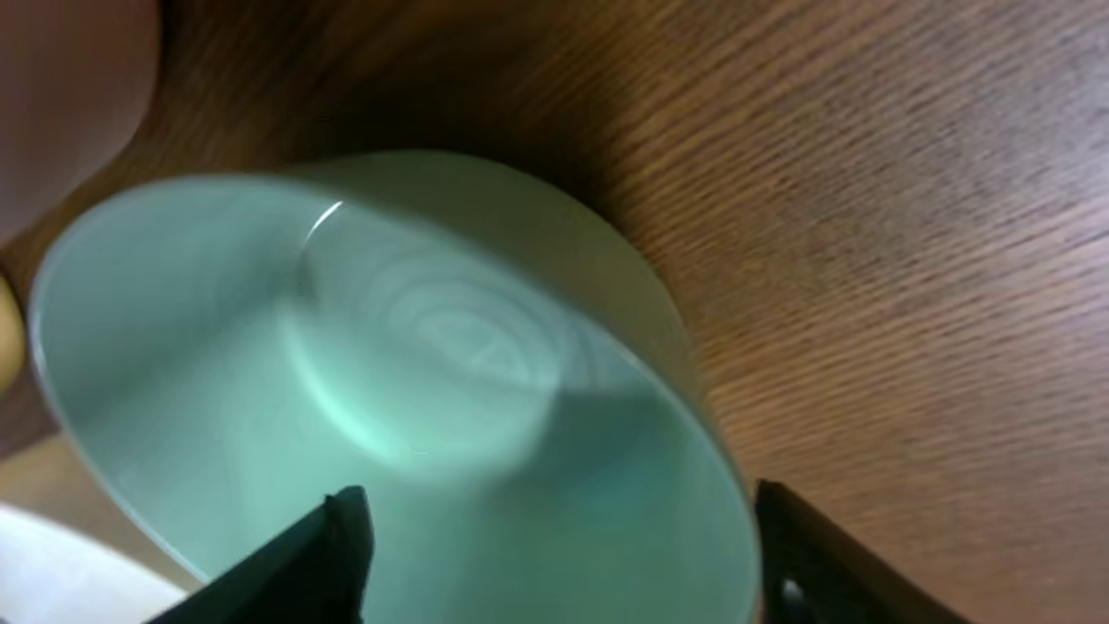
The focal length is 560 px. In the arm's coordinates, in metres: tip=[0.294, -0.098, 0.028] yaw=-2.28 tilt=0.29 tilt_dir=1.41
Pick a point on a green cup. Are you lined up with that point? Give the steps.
Green cup: at (371, 321)
Spot straight below the gripper: (588, 385)
Gap right in the image ≈ -0.051 m
Gap up in the image ≈ 0.009 m
Image right, in the arm's axes = (cos(yaw), sin(yaw)) = (cos(-2.28), sin(-2.28)) = (-0.651, -0.759)
Image up, in the arm's axes = (-sin(yaw), cos(yaw)) = (0.759, -0.651)
Move = gap right × image right + gap up × image up = -0.051 × (-0.651, -0.759) + 0.009 × (0.759, -0.651) = (0.040, 0.033) m
Goal = tip + move = (0.294, -0.098) + (0.040, 0.033) = (0.334, -0.065) m
Length of the move = √(0.040² + 0.033²) = 0.052 m
Lined up (within 0.02 m)? 0.052 ≥ 0.02, so no
